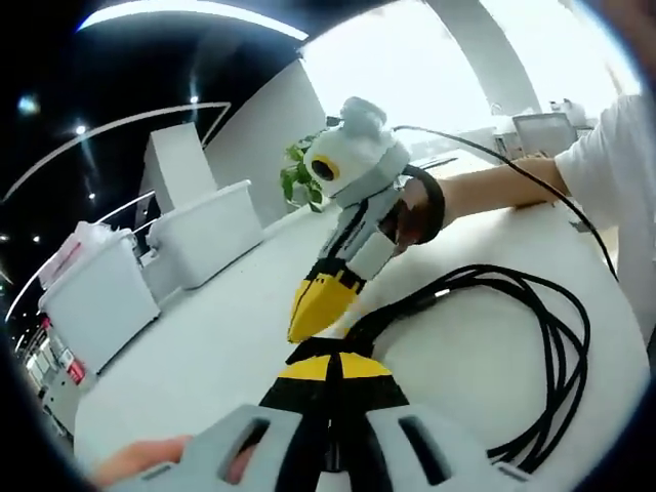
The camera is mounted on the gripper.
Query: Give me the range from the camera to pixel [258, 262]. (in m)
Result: 0.527 meters
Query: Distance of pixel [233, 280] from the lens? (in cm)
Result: 47.9 centimeters
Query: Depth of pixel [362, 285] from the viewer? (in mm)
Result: 149 millimeters
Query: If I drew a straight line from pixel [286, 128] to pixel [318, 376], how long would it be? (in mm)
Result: 3063 millimeters
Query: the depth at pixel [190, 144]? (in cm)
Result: 222.7 centimeters
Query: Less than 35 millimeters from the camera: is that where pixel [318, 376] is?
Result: no
